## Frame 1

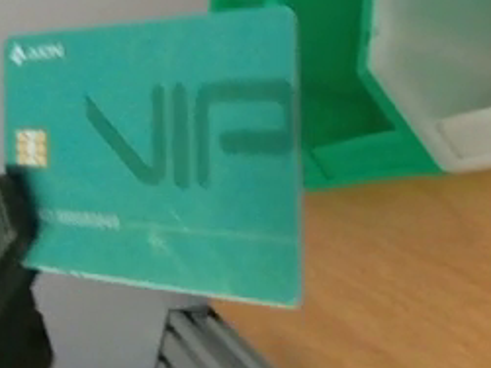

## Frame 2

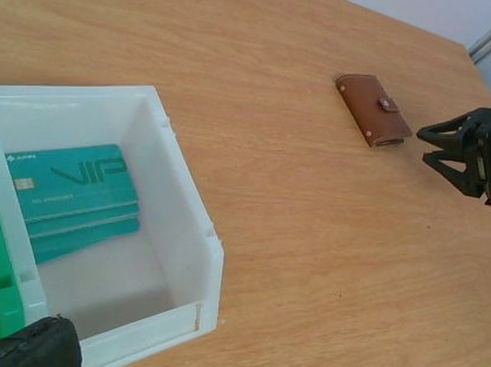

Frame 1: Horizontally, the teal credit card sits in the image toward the left.
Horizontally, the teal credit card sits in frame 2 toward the left.
